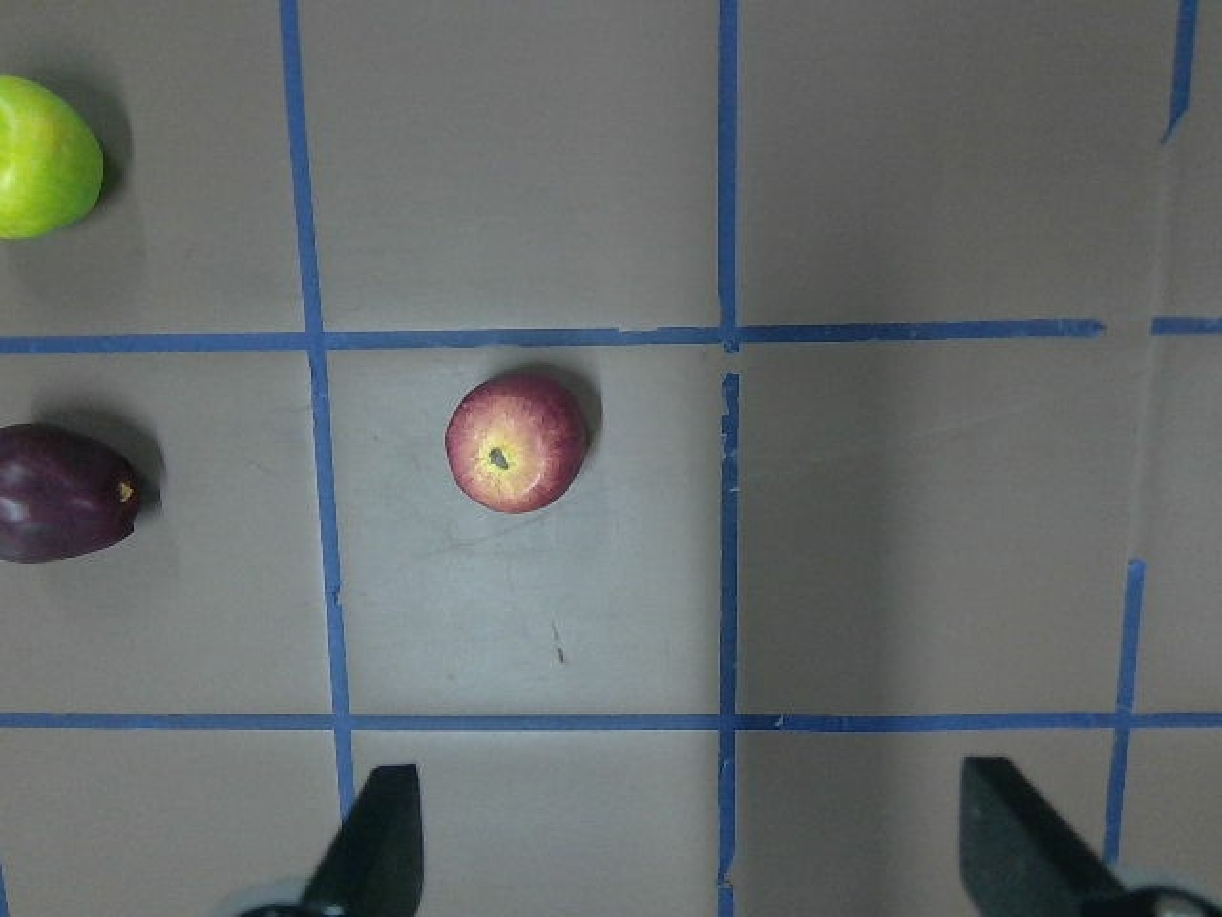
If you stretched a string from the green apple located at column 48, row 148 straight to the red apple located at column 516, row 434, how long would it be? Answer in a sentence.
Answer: Measured point to point, the green apple located at column 48, row 148 and the red apple located at column 516, row 434 are 277 mm apart.
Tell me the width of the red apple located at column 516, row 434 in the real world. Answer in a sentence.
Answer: The real width of the red apple located at column 516, row 434 is roughly 74 mm.
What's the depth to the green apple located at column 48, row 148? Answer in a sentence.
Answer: The green apple located at column 48, row 148 lies at roughly 446 mm from the camera.
